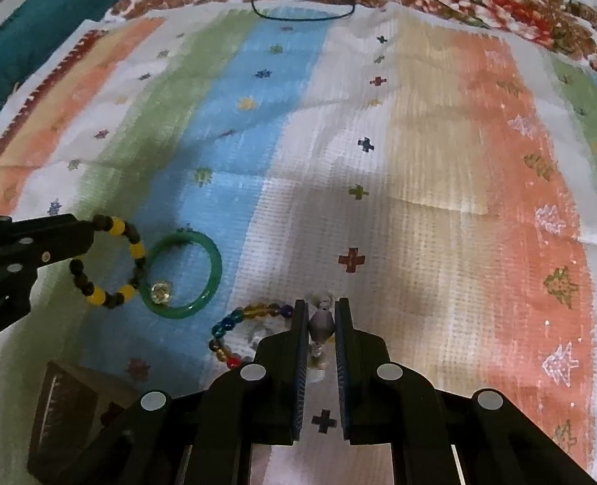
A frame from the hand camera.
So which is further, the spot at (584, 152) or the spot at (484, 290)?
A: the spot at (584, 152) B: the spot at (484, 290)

A

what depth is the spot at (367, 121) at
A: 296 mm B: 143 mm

A

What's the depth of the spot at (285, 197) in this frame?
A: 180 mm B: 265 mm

B

